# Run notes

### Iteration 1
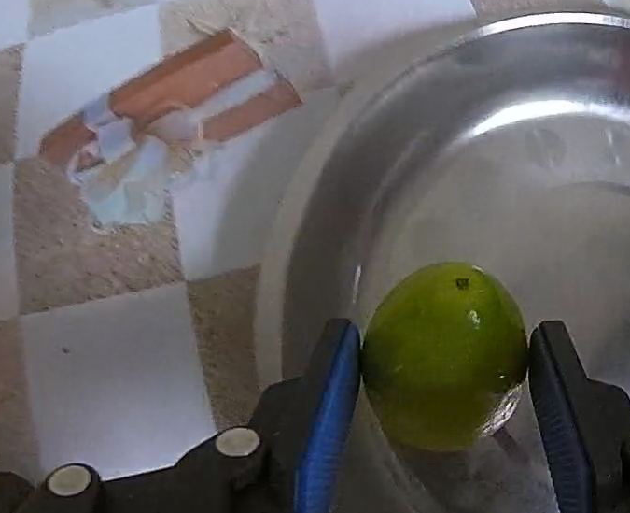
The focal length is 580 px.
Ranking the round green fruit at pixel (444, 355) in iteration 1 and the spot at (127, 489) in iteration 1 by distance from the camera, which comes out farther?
the round green fruit at pixel (444, 355) in iteration 1
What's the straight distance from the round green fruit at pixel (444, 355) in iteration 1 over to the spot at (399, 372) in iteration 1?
approx. 1.1 cm

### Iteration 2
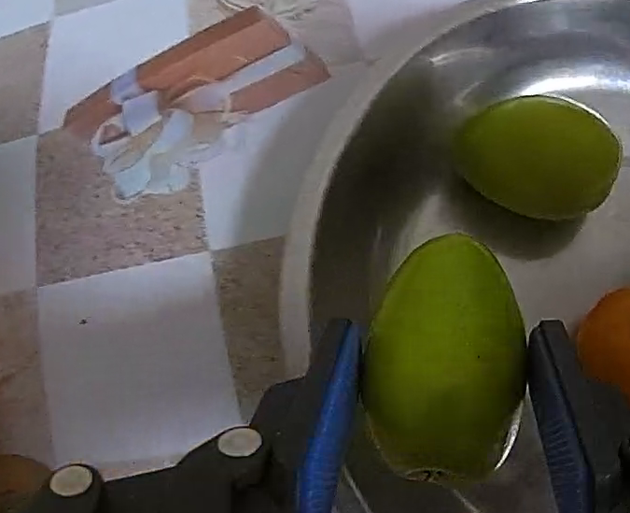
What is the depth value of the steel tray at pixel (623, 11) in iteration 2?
approx. 17.6 cm
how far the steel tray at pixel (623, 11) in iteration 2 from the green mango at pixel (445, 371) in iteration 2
approx. 15.8 cm
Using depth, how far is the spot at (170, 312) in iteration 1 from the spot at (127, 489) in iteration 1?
approx. 10.7 cm
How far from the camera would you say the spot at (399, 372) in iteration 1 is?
approx. 11.2 cm
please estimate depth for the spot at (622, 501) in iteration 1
approx. 6.8 cm
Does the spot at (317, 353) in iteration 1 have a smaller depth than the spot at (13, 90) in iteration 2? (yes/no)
yes
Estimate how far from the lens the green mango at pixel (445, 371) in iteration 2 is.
approx. 10.8 cm
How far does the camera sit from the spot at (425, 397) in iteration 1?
approx. 11.1 cm
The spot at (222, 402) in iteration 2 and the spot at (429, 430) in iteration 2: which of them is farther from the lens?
the spot at (222, 402) in iteration 2
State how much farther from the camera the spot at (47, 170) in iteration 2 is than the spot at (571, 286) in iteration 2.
approx. 2.9 cm
